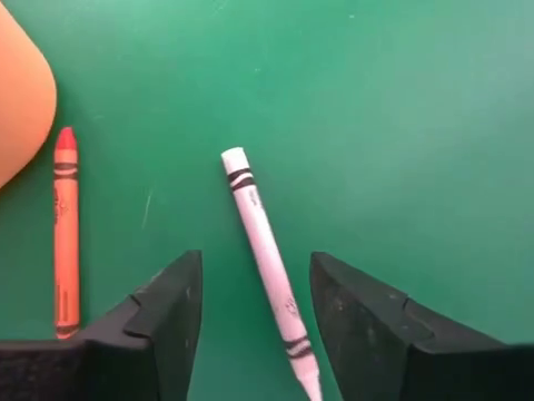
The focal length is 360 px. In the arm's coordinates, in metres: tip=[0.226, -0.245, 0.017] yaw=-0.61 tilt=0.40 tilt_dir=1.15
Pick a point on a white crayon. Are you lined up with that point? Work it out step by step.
White crayon: pixel (267, 258)
Spot straight below the gripper: (257, 260)
Gap right in the picture ≈ 0.004 m
Gap up in the picture ≈ 0.001 m
Picture right, in the arm's axes = (cos(yaw), sin(yaw)) = (cos(-0.61), sin(-0.61)) = (0.820, -0.573)
Picture up, in the arm's axes = (-sin(yaw), cos(yaw)) = (0.573, 0.820)
Move = gap right × picture right + gap up × picture up = 0.004 × (0.820, -0.573) + 0.001 × (0.573, 0.820) = (0.004, -0.001) m
Target = tip + move = (0.226, -0.245) + (0.004, -0.001) = (0.230, -0.246) m
Length of the move = √(0.004² + (-0.001)²) = 0.004 m
Lined up (within 0.02 m)? 0.004 < 0.02, so yes
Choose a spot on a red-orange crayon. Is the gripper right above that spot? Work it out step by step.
Red-orange crayon: pixel (65, 227)
Spot straight below the gripper: (257, 260)
Gap right in the picture ≈ -0.072 m
Gap up in the picture ≈ 0.012 m
Picture right, in the arm's axes = (cos(yaw), sin(yaw)) = (cos(-0.61), sin(-0.61)) = (0.820, -0.573)
Picture up, in the arm's axes = (-sin(yaw), cos(yaw)) = (0.573, 0.820)
Move = gap right × picture right + gap up × picture up = -0.072 × (0.820, -0.573) + 0.012 × (0.573, 0.820) = (-0.052, 0.051) m
Target = tip + move = (0.226, -0.245) + (-0.052, 0.051) = (0.174, -0.194) m
Length of the move = √((-0.052)² + 0.051²) = 0.073 m
Lined up (within 0.02 m)? 0.073 ≥ 0.02, so no
